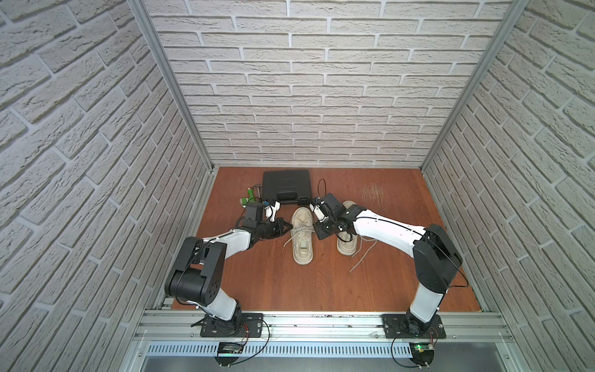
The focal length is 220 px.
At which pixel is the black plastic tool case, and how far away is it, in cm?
(291, 185), 110.1 cm
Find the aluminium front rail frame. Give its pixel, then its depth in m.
(480, 342), 0.753 m
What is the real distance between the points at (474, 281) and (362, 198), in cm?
55.5
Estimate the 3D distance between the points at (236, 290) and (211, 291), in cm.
40.6
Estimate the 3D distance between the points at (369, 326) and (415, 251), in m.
0.449
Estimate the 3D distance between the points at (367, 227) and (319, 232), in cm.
23.3
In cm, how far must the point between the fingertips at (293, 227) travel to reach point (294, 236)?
3.8
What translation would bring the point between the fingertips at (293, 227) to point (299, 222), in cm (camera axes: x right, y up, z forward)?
2.7, 1.5, 4.3
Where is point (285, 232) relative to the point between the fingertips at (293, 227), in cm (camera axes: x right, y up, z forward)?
-2.5, -1.0, -5.8
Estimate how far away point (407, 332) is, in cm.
73.5
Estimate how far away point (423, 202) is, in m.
1.088
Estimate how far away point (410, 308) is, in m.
0.655
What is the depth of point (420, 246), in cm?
47.7
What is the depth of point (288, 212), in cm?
105.1
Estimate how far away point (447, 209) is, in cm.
107.0
